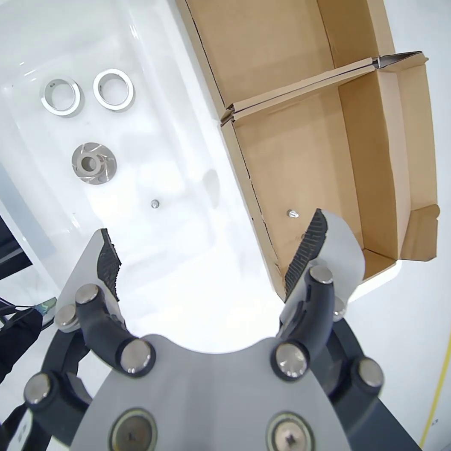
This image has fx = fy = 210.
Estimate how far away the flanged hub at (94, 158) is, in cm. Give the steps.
Real size ≈ 5.4 cm
Edges: (87, 182), (100, 144)
Apparent size = sqrt((100 - 87)^2 + (182 - 144)^2) = 40 px
Distance = focal length * real size / apparent size = 210 * 5.4 / 40 = 28.4 cm
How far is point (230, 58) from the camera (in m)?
0.275
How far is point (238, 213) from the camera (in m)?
0.340
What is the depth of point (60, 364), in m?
0.067
